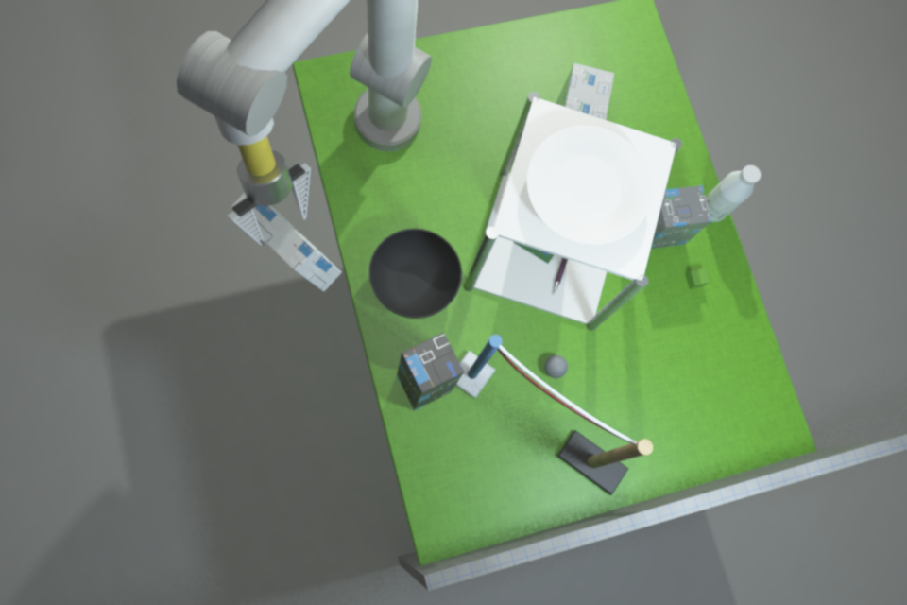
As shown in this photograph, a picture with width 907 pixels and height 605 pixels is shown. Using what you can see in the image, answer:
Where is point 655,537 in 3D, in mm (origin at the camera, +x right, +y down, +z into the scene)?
(471, 549, 2033)

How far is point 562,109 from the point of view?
1279 millimetres

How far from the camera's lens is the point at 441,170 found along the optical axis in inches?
60.61

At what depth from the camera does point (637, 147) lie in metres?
1.276

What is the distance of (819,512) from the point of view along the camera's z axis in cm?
208.8

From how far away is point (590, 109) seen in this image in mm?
1408

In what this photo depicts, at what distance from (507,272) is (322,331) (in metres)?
0.719

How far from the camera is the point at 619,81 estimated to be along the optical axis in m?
1.621

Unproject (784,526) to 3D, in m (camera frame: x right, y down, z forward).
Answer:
(0.788, 0.532, 2.071)

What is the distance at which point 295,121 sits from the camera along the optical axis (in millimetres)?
2205

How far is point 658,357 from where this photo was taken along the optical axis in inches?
58.78

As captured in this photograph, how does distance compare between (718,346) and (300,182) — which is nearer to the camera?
(300,182)

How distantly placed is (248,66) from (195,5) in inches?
55.13

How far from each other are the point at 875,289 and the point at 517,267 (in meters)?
1.237

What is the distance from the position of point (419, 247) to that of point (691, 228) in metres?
0.456

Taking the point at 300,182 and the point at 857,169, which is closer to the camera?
the point at 300,182

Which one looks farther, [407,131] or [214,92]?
[407,131]
